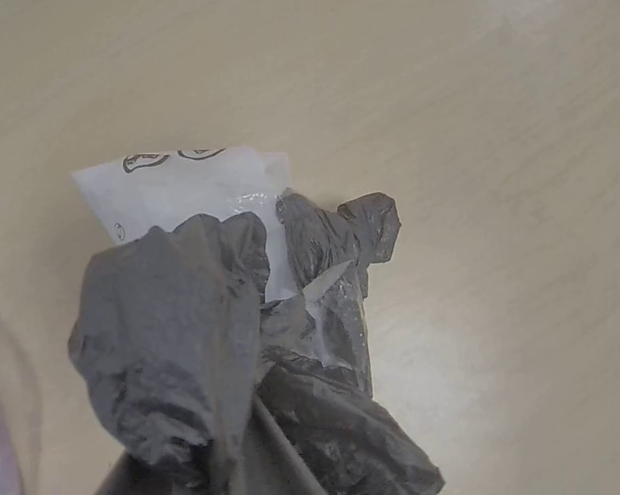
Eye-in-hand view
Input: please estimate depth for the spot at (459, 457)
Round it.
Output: 0.19 meters from the camera.
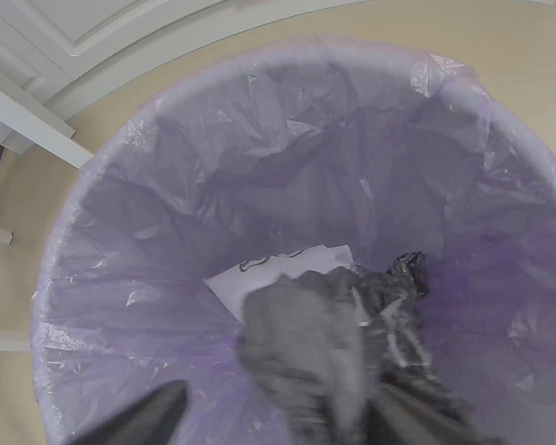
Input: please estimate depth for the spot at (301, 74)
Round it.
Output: 0.10 meters from the camera.
